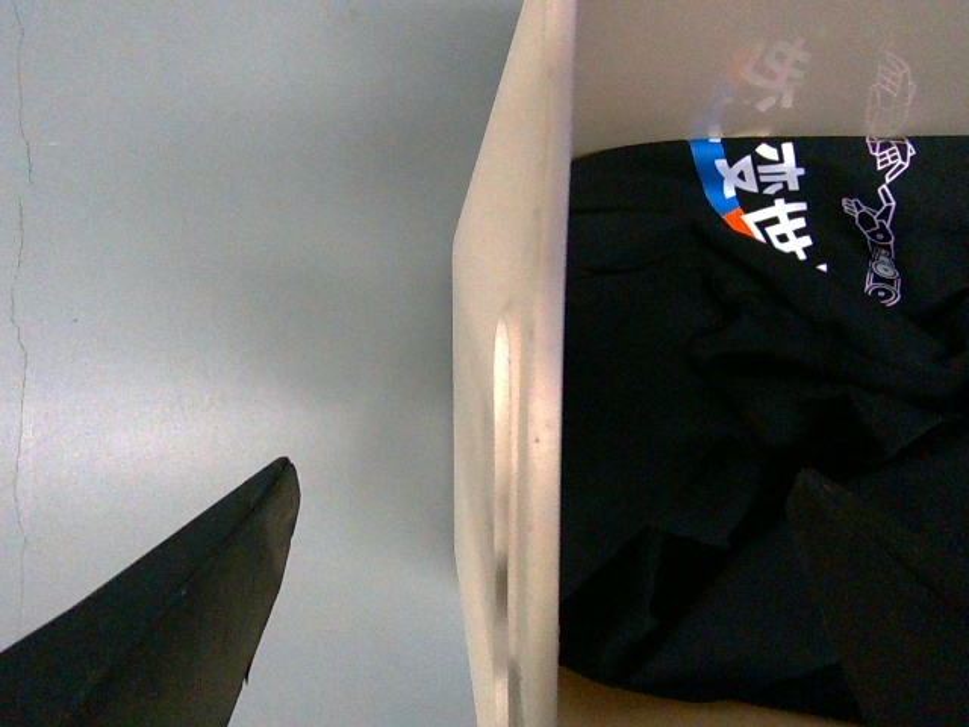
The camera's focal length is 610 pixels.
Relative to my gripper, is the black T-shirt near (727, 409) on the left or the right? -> right
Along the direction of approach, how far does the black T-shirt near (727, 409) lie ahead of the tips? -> 6.3 inches
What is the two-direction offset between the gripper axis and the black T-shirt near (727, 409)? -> right: 4.2 inches, down: 3.6 inches
